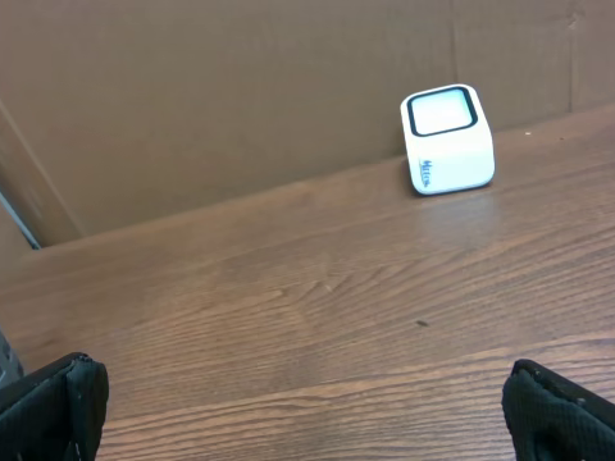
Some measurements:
Estimate how far from the lens the brown cardboard wall at 210,103 is. In millimetres, please. 602
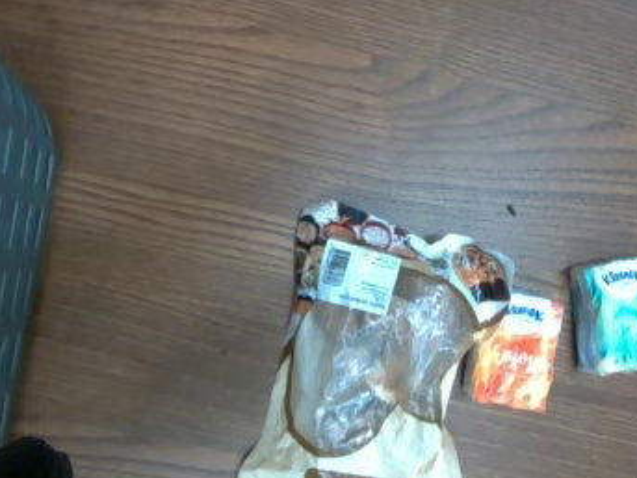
Estimate how far from the lens the white barcode label at 353,274 is. In millimetres, please. 377
